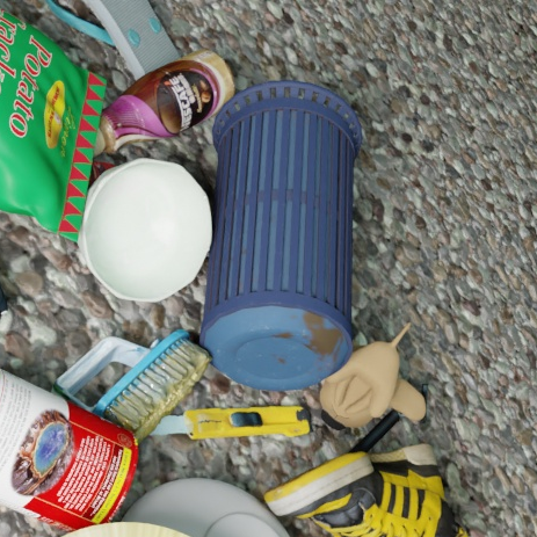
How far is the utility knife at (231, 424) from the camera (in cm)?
91.9
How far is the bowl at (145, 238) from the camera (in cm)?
88.5
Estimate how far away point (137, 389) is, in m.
0.819
